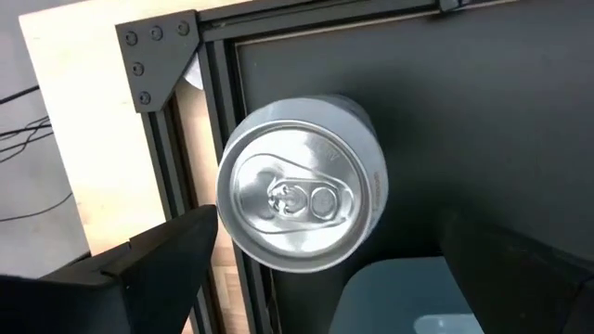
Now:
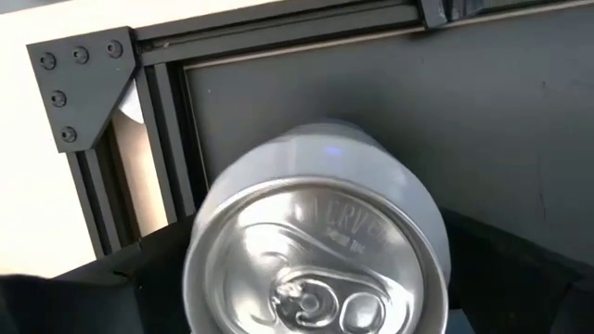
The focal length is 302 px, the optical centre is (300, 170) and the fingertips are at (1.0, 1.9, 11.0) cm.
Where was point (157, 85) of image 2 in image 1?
[215, 58]
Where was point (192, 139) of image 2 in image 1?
[240, 104]
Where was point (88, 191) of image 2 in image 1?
[156, 144]
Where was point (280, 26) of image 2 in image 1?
[316, 9]
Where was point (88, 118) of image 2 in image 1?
[160, 84]
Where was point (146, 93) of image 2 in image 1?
[206, 64]
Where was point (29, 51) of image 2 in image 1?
[117, 30]
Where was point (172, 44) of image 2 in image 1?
[227, 25]
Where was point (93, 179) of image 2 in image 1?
[161, 135]
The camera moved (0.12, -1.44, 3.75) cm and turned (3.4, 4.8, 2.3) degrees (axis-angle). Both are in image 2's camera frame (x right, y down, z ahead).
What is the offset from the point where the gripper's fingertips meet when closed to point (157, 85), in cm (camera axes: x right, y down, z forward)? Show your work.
Same point in image 1: (215, 58)
Lens distortion: small
Without the rotation = (215, 58) rotated by (-3.4, -4.8, -2.3) degrees = (185, 79)
Shift in x = 185 - 157 = 28 px
Pixels from centre = 185 - 300 = -115 px
Depth = (focal length · move right - pixels from centre · move ahead) / shift = (302 · 0.12 - (-115) · 3.75) / 28 = (36.24 - (-431.25)) / 28 = 467.49 / 28 = 16.7 cm
Right of the camera = (x - centre x) · depth / focal length = (157 - 300) · 16.7 / 302 = -7.9 cm
Down from the camera = (y - centre y) · depth / focal length = (85 - 170) · 16.7 / 302 = -4.7 cm
From the fingertips = (right, down, depth) - fingertips = (-7.9, -4.7, 16.7) - (1.0, 1.9, 11.0) = (-8.9, -6.6, 5.7) cm
Would the fingertips close on that exact spot? no
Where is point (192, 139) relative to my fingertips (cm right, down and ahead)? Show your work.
Same point in image 1: (240, 104)
Lens distortion: small
Without the rotation = (240, 104) rotated by (-3.4, -4.8, -2.3) degrees = (212, 124)
Shift in x = 212 - 192 = 20 px
Pixels from centre = 212 - 300 = -88 px
Depth = (focal length · move right - pixels from centre · move ahead) / shift = (302 · 0.12 - (-88) · 3.75) / 20 = (36.24 - (-330)) / 20 = 366.24 / 20 = 18.3 cm
Right of the camera = (x - centre x) · depth / focal length = (192 - 300) · 18.3 / 302 = -6.5 cm
Down from the camera = (y - centre y) · depth / focal length = (139 - 170) · 18.3 / 302 = -1.9 cm
From the fingertips = (right, down, depth) - fingertips = (-6.5, -1.9, 18.3) - (1.0, 1.9, 11.0) = (-7.5, -3.8, 7.3) cm
Would the fingertips close on that exact spot? no
